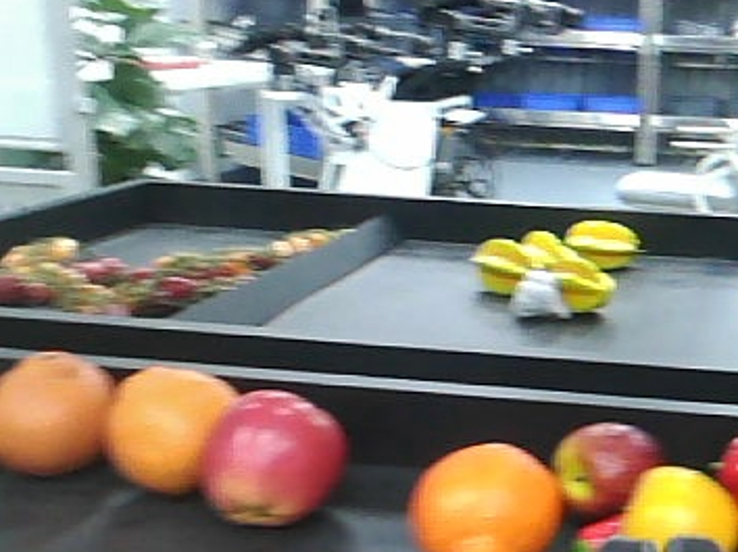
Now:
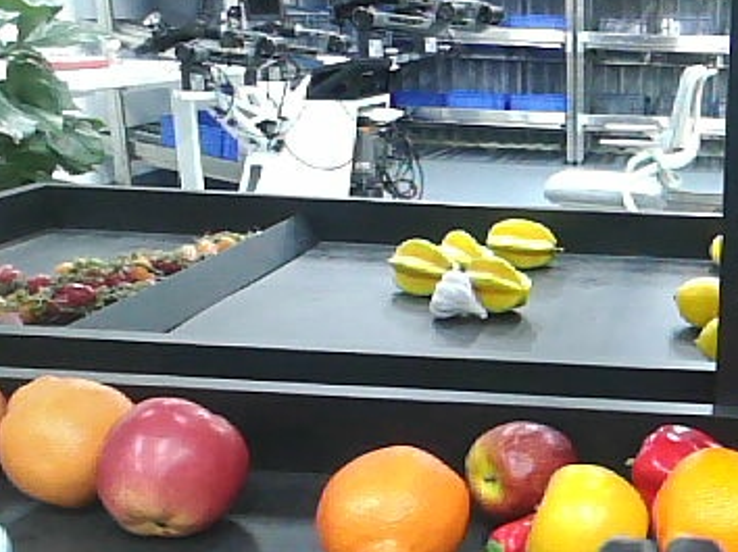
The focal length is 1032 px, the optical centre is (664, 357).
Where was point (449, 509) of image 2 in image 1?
[539, 507]
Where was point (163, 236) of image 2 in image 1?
[257, 232]
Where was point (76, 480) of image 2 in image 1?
[182, 468]
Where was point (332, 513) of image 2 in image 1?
[427, 507]
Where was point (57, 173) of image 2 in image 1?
[153, 170]
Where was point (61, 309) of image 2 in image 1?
[163, 301]
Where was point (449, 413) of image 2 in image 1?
[536, 412]
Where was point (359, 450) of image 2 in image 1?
[452, 447]
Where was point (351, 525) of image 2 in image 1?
[446, 520]
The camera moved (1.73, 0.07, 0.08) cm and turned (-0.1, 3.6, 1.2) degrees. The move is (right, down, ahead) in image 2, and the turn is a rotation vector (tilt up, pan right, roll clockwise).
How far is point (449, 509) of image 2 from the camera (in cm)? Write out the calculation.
Same point in image 1: (539, 507)
Lens distortion: small
With the camera's turn undone = (539, 507) rotated by (0.1, -3.6, -1.2) degrees = (476, 510)
Disparity in x = 476 - 449 = 27 px
Pixels from centre = 476 - 664 = -188 px
Depth = (focal length · move right - pixels from centre · move ahead) / disparity = (1032 · 1.73 - (-188) · 0.08) / 27 = (1785.36 - (-15.04)) / 27 = 1800.4 / 27 = 66.7 cm
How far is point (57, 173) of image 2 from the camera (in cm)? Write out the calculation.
Same point in image 1: (153, 170)
Lens distortion: small
With the camera's turn undone = (153, 170) rotated by (0.1, -3.6, -1.2) degrees = (65, 173)
Disparity in x = 65 - 57 = 8 px, too small to triangulate
Depth ≈ 247.2 cm
